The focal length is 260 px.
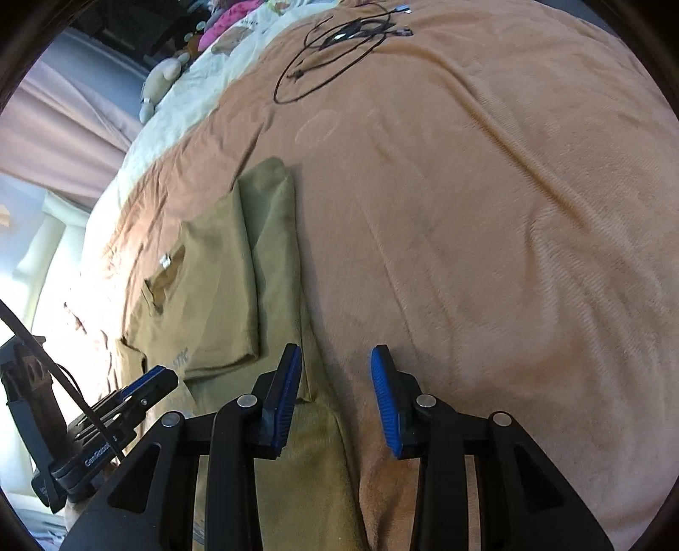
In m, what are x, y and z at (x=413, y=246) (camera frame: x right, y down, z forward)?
(0.043, -0.022, 0.141)

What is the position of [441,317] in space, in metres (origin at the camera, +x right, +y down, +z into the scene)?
(0.050, 0.015, 0.121)

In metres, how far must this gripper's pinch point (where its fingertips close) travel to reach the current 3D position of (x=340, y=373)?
0.01

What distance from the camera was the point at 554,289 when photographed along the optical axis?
92 millimetres

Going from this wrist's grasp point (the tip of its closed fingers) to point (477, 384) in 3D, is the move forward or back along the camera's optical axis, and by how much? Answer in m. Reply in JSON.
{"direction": "back", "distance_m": 0.028}

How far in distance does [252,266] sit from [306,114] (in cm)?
19.9

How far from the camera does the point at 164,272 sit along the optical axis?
364 mm

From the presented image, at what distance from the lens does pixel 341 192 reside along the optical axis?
0.19 meters

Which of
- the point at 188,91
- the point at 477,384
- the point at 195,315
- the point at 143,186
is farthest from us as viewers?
the point at 188,91

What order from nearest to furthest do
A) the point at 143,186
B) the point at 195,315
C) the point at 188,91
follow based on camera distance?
the point at 195,315 < the point at 143,186 < the point at 188,91

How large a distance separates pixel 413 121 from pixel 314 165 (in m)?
0.09

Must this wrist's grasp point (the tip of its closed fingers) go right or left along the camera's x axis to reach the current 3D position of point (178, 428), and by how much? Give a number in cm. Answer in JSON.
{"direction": "left", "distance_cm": 4.5}

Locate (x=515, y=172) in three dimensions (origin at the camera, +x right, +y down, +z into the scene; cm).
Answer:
(10.1, -6.5, 11.6)

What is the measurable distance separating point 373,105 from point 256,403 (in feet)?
0.81

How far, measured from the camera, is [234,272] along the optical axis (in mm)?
217

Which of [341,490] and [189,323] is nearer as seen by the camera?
[341,490]

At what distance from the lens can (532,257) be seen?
102mm

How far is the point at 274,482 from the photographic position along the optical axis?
0.434 ft

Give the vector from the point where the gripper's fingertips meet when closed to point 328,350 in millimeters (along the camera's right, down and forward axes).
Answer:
(-5, -1, 20)

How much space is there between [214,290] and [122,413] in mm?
149

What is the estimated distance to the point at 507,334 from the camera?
0.10 metres

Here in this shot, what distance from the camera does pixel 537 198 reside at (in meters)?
0.11

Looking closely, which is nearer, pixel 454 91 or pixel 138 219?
pixel 454 91

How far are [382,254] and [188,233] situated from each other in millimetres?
275

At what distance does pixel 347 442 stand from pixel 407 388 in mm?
62

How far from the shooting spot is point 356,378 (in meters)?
0.13

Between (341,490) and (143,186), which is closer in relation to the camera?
(341,490)
